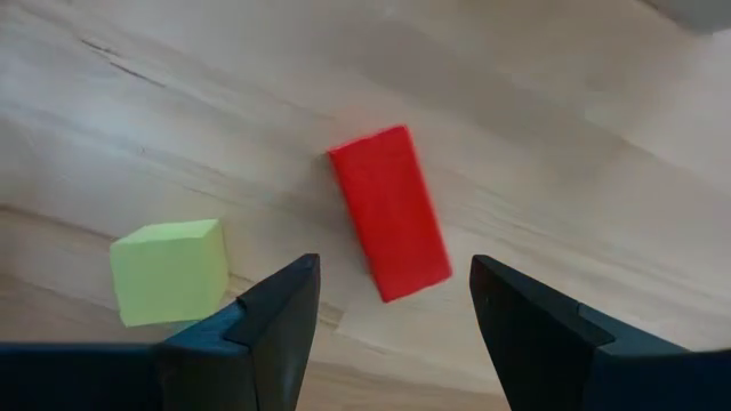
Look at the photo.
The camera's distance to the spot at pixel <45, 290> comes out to 14.3 cm.
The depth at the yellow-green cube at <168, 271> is 12.1 cm.
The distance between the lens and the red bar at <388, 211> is 13.0 cm.
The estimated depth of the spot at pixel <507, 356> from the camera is 8.7 cm.
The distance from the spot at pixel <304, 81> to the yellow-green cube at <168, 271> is 8.4 cm.
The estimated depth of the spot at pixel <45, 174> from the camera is 13.6 cm.
